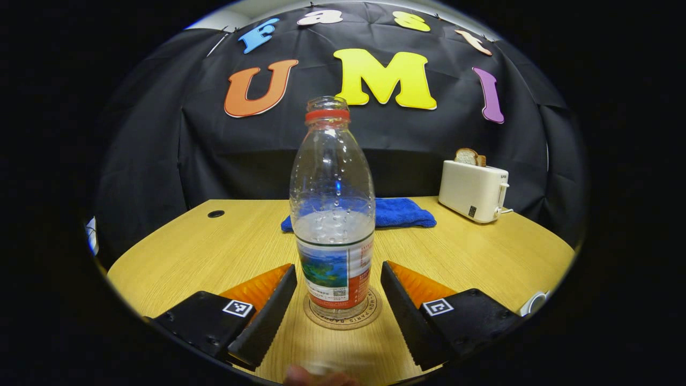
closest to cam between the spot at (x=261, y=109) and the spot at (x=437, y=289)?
The spot at (x=437, y=289)
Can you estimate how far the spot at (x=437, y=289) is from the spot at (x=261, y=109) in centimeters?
About 63 cm
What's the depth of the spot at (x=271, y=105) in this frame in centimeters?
About 44 cm
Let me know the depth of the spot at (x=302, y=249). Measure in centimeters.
About 11 cm
